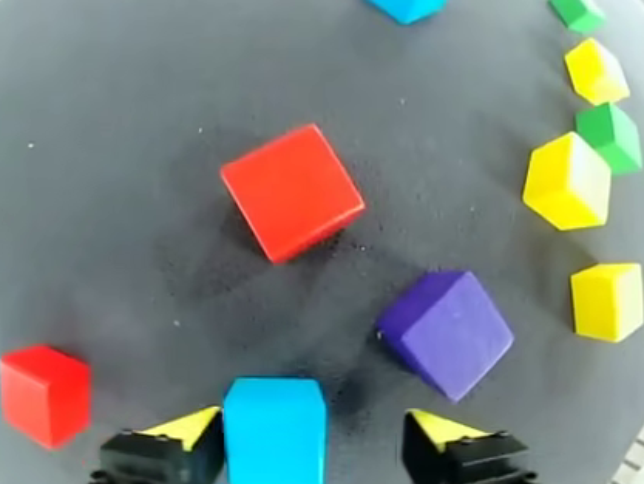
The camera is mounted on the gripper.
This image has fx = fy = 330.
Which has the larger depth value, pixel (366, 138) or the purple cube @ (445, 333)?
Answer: pixel (366, 138)
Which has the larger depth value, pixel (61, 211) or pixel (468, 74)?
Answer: pixel (468, 74)
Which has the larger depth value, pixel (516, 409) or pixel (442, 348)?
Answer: pixel (516, 409)
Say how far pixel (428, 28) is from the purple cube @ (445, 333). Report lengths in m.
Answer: 0.146
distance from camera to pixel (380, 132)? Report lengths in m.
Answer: 0.123
